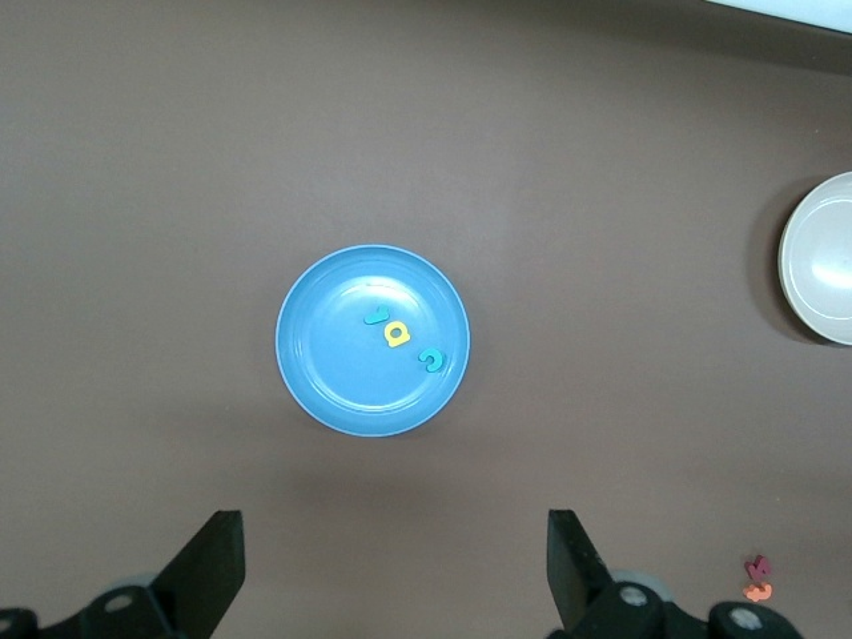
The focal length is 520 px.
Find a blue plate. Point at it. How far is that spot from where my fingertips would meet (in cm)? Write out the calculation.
Where the fingertips would meet: at (397, 520), depth ≈ 16.4 cm
Blue plate: at (374, 332), depth ≈ 54.9 cm
Ahead = object depth - fingertip depth = 54.9 - 16.4 = 38.5 cm
Right of the fingertips ≈ -4.8 cm
Down from the fingertips ≈ -5.5 cm
Distance = √(ahead² + right² + down²) = √(38.5² + (-4.8)² + (-5.5)²) = 39.2 cm
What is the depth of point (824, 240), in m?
0.598
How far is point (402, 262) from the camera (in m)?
0.542
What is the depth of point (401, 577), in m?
0.567
